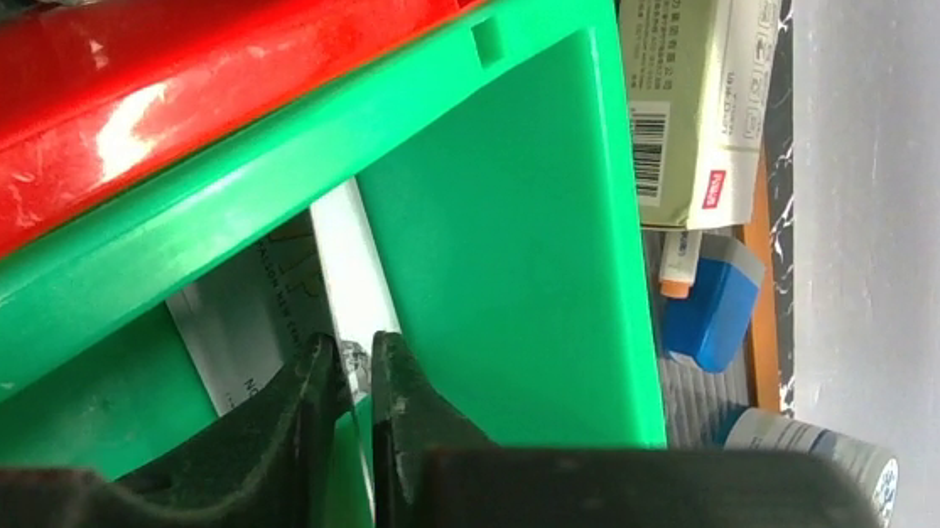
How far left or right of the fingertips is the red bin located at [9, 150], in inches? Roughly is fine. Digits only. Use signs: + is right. -1
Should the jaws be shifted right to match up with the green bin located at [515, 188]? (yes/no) Yes
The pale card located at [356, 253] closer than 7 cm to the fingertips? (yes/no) Yes
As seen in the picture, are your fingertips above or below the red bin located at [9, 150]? Below
